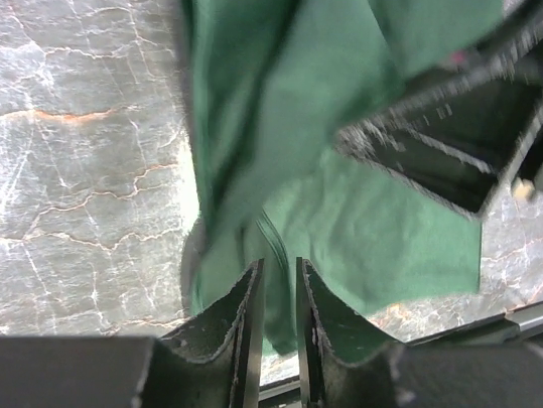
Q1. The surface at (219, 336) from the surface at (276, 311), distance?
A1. 19 cm

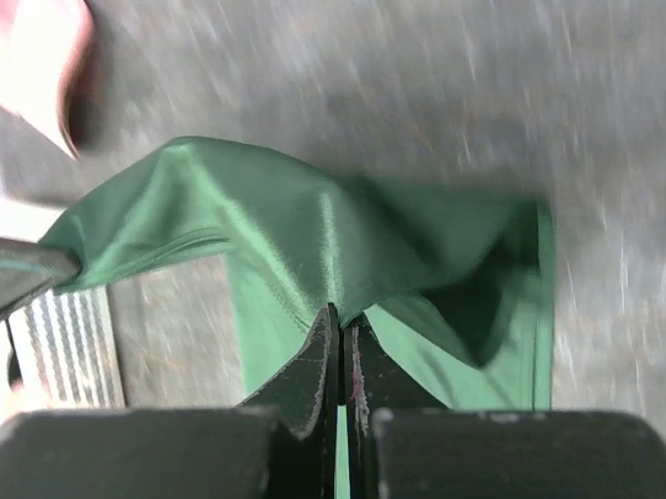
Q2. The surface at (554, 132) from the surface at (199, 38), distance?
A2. 26 cm

